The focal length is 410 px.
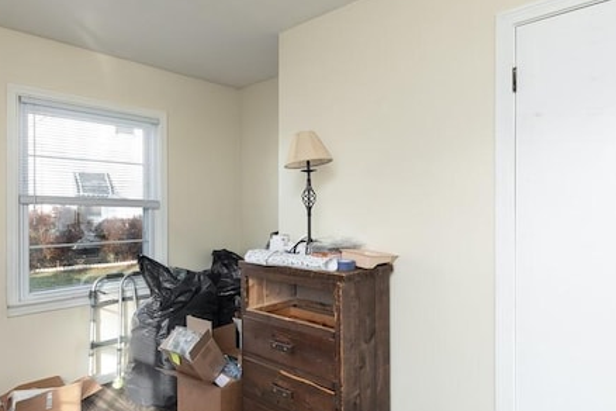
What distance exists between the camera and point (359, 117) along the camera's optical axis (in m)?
2.32

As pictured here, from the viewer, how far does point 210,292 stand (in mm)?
2816

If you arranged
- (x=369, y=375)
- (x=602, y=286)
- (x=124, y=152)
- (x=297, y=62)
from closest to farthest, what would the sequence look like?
(x=602, y=286) < (x=369, y=375) < (x=297, y=62) < (x=124, y=152)

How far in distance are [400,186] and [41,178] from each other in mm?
2429

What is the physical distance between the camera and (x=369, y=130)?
7.48 ft

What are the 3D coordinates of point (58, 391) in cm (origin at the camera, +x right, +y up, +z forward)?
(-155, -116, 238)

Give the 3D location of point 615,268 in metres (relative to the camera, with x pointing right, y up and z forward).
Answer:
(1.14, -0.24, 1.61)

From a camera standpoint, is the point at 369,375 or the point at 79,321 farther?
the point at 79,321

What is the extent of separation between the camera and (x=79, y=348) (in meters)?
2.84

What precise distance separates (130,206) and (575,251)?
9.54ft

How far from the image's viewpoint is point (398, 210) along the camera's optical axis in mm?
2161

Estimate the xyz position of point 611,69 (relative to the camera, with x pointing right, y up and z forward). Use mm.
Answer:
(1122, 505, 1617)

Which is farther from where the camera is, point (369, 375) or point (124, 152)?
point (124, 152)

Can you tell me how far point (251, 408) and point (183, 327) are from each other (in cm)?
74

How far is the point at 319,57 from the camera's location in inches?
98.9

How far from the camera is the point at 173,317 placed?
2.65 m

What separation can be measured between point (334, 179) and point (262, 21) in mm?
1103

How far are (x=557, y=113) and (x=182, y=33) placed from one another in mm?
2235

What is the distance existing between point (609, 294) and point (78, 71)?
335 cm

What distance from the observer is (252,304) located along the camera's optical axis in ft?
7.40

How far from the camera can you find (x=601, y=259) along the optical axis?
164 centimetres

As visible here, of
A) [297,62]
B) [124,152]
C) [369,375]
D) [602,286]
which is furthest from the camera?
[124,152]

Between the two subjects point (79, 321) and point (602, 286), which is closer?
point (602, 286)
